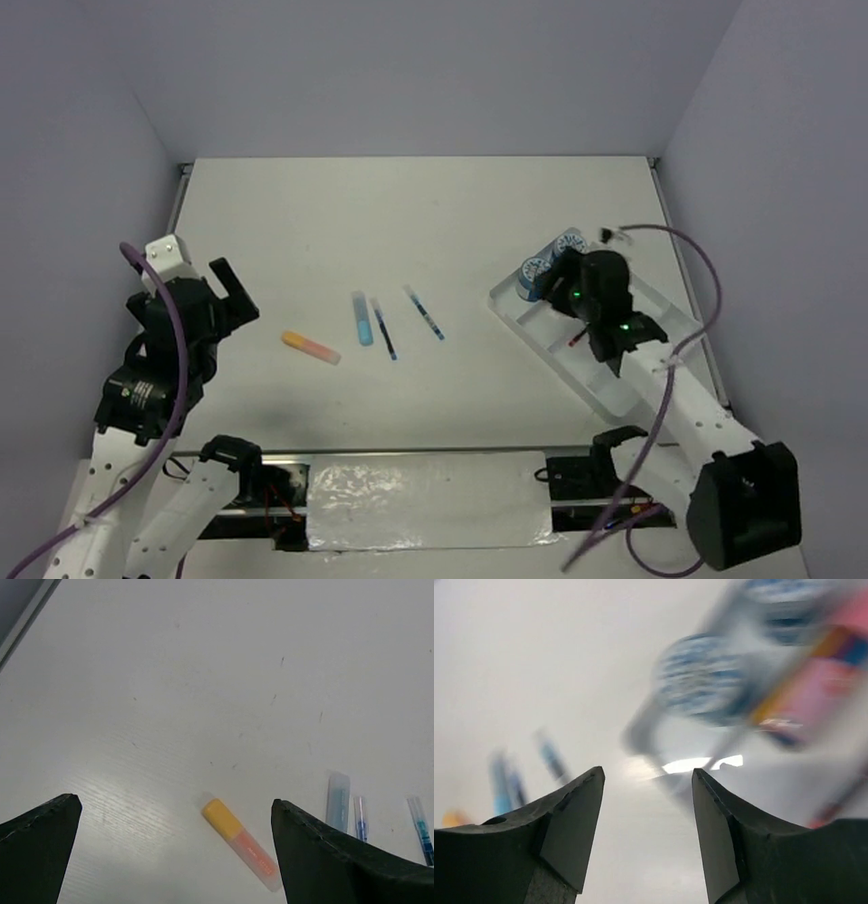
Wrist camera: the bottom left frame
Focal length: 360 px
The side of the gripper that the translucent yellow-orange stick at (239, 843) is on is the right.
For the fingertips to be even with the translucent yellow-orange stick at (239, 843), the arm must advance nine centimetres.
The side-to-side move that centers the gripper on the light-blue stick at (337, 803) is eighteen centimetres right.
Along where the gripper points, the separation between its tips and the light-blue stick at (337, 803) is fifteen centimetres.
